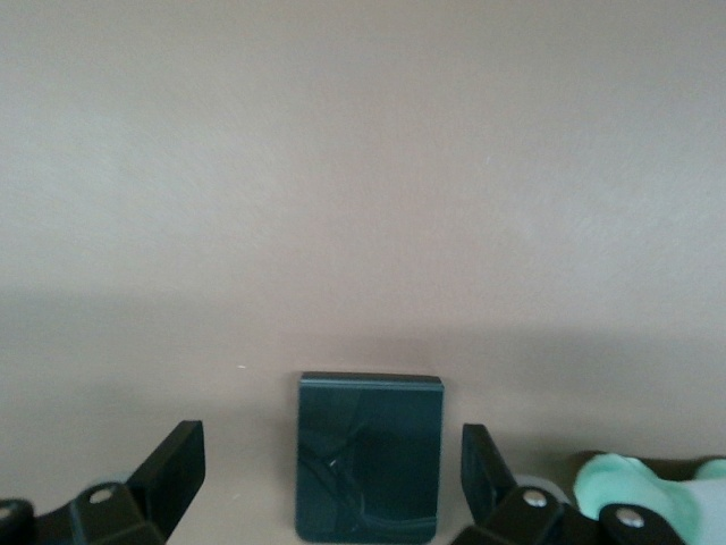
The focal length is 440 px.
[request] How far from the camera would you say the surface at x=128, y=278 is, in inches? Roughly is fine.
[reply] approx. 9 inches
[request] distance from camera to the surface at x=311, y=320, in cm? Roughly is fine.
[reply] approx. 23 centimetres
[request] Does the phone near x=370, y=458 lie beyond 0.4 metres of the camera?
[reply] nope
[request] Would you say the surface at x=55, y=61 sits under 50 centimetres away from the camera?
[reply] yep
